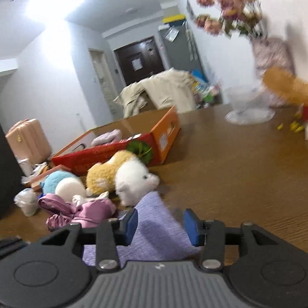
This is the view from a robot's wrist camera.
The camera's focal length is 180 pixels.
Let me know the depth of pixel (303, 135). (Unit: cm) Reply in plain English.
Estimated at 27.1 cm.
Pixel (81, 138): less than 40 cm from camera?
no
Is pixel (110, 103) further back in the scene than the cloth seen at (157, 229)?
yes
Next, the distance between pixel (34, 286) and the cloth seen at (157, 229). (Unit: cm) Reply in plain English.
Just about 13.3 cm.
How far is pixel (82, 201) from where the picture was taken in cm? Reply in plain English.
I'd say 25.1 cm.
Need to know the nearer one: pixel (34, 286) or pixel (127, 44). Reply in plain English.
Looks like pixel (34, 286).
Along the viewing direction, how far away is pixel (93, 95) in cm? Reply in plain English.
It's roughly 301.6 cm from the lens.
